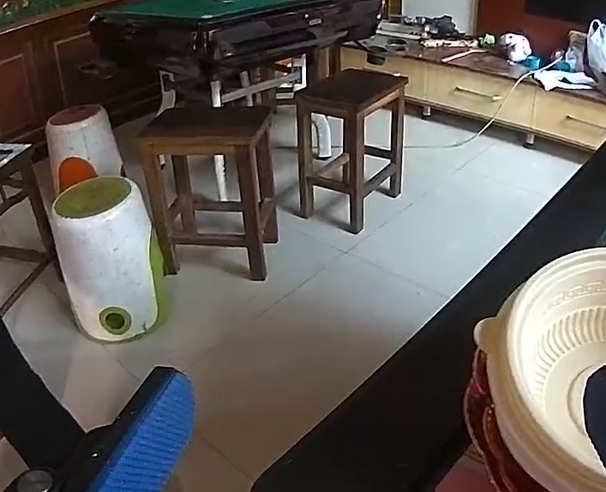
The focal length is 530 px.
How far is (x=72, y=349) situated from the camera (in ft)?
4.693

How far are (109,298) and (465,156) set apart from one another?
162.7 cm

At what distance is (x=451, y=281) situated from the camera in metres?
1.567

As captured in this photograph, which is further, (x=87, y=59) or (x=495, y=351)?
(x=87, y=59)

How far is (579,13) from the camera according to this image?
2.218 meters

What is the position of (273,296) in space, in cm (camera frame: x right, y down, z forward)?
(-9.1, 14.9, 157.5)

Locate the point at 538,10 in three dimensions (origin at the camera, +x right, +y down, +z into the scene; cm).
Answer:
(120.1, -123.8, 236.9)

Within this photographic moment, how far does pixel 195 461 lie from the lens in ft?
3.678

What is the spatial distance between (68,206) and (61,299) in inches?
16.13

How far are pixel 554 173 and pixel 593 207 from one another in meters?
1.818

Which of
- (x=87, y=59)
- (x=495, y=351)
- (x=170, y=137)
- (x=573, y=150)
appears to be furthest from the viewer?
(x=87, y=59)

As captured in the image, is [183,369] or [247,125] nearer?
[183,369]

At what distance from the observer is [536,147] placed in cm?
231.6

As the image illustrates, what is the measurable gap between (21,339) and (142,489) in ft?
5.394

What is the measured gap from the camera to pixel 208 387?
1.300 m

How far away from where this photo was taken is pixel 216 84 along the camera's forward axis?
1880mm

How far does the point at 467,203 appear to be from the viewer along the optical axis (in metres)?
1.920

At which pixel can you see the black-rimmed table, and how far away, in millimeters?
(380,485), 260 millimeters
